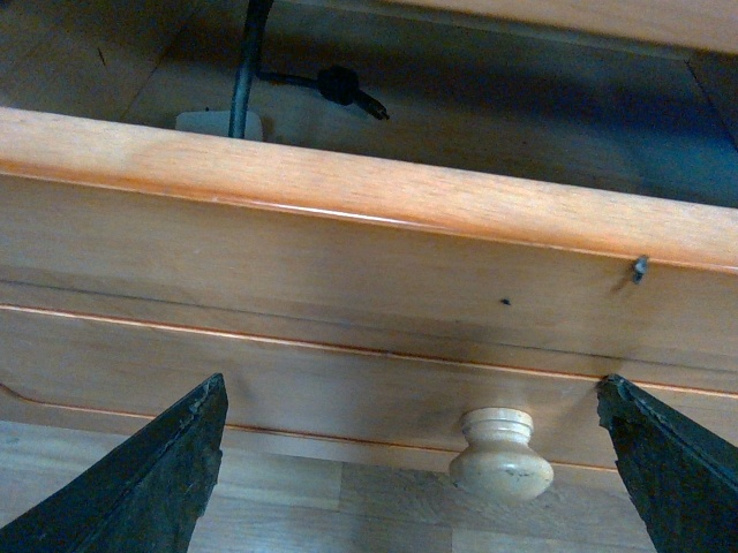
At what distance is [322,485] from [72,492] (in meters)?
0.387

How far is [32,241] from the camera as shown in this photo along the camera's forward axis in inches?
3.02

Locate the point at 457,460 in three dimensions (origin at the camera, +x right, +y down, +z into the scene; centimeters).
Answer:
(2.0, 4.0, 10.3)

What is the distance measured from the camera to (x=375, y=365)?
0.322ft

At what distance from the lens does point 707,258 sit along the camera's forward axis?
0.068 m

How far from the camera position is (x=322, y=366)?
0.101 metres

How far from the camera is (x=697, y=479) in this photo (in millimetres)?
74

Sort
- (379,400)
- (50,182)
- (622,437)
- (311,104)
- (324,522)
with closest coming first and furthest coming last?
(50,182) → (622,437) → (379,400) → (311,104) → (324,522)

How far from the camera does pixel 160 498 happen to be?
0.241 ft

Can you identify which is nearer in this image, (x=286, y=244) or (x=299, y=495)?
(x=286, y=244)

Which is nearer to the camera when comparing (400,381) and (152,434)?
(152,434)

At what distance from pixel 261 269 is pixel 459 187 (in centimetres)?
3.4

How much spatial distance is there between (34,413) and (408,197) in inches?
6.06

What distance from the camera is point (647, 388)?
0.099m

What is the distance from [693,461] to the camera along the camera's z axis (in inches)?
2.91

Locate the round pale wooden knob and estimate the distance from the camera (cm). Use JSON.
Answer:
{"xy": [502, 453], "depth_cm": 9.8}

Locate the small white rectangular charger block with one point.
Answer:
(217, 121)

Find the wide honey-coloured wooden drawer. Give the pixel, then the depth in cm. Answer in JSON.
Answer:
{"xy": [347, 230], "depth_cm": 6.6}

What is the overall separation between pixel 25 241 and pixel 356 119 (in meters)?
0.183

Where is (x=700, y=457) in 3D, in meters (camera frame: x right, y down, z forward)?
(0.053, 0.028, 0.073)
